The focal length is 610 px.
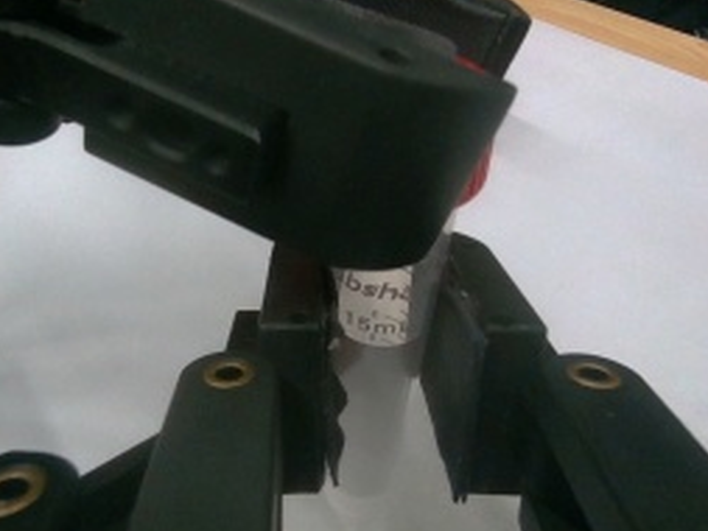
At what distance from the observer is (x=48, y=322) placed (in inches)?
10.62

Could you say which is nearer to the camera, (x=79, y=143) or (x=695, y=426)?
(x=695, y=426)

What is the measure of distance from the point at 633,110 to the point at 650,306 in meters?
0.163

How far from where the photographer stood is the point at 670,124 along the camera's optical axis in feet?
1.209

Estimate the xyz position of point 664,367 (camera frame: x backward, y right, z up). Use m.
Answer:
(-0.250, 0.122, -0.040)

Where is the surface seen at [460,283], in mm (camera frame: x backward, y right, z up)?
(-86, 15, -2)

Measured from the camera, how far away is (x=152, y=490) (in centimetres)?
5.3

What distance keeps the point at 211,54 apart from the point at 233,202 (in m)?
0.016

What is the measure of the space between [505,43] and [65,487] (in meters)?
0.061

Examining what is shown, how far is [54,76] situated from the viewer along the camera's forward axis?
0.191ft

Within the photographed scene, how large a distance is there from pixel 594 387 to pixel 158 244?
267 mm

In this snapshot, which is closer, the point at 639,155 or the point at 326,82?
the point at 326,82

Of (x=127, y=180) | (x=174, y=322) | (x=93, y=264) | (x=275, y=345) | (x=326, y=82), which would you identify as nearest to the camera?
(x=326, y=82)

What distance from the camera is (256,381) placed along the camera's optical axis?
6.9cm

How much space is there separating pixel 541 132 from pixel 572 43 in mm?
122

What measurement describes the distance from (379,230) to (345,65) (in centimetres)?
2.2

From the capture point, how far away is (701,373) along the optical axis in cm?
24.8

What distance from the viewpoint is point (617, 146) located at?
0.354 meters

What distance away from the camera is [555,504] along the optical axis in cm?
7.3

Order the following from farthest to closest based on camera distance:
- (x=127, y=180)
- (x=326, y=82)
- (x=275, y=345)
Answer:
(x=127, y=180), (x=275, y=345), (x=326, y=82)

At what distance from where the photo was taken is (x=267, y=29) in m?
0.049

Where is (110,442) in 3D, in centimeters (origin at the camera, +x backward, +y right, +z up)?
(-22.8, -9.3, -6.8)

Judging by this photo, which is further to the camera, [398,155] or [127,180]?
[127,180]
